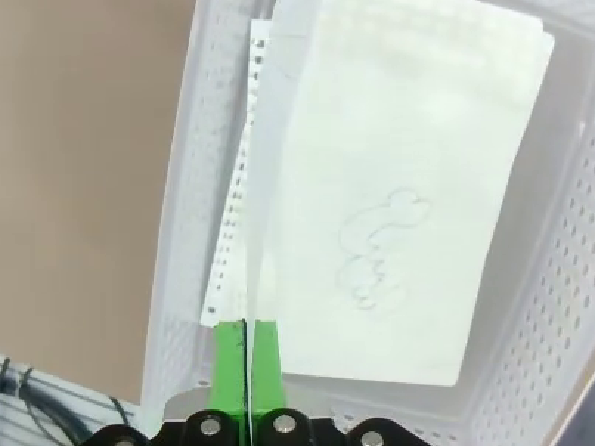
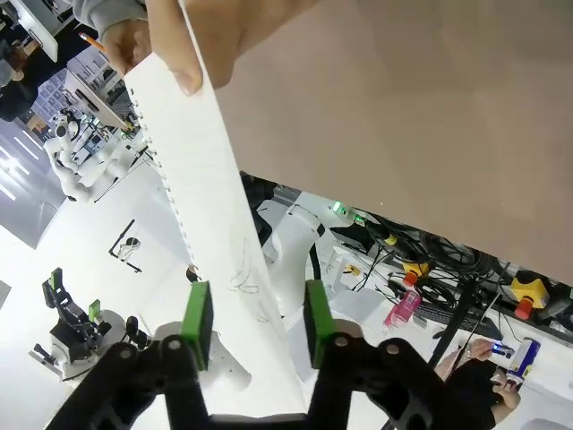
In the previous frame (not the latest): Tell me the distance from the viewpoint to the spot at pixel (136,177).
roughly 0.304 m
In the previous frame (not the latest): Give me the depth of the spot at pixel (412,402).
roughly 0.336 m
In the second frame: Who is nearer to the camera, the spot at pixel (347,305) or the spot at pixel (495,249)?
the spot at pixel (495,249)
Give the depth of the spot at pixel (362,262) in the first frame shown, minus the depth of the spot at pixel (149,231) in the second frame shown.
-2.459 m
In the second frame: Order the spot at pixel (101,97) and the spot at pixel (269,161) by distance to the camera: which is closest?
the spot at pixel (269,161)
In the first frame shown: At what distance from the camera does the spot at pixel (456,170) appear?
roughly 0.283 m
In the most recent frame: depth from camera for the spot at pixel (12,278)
roughly 2.470 m
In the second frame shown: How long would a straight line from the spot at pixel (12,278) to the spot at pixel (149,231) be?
roughly 1.709 m
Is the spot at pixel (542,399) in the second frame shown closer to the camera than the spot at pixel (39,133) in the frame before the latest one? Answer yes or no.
no
